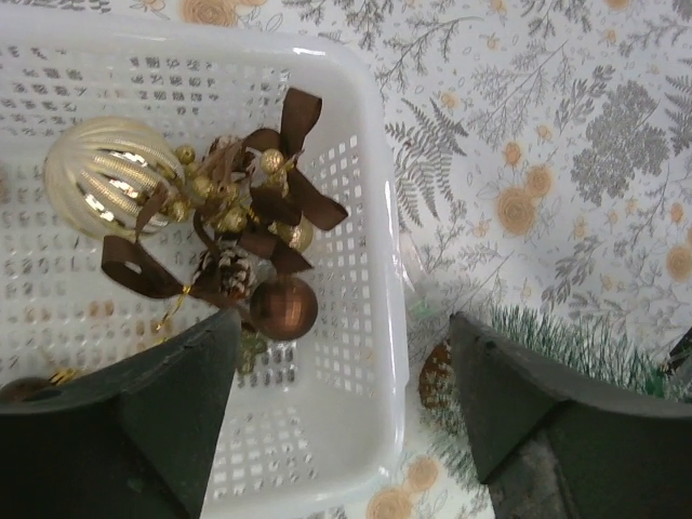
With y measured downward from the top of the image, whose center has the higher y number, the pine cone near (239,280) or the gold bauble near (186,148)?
The pine cone
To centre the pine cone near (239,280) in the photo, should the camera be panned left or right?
Left
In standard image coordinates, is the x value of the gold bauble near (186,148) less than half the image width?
Yes
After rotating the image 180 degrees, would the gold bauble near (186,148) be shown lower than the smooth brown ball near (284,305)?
Yes
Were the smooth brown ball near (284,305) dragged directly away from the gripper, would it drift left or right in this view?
Left
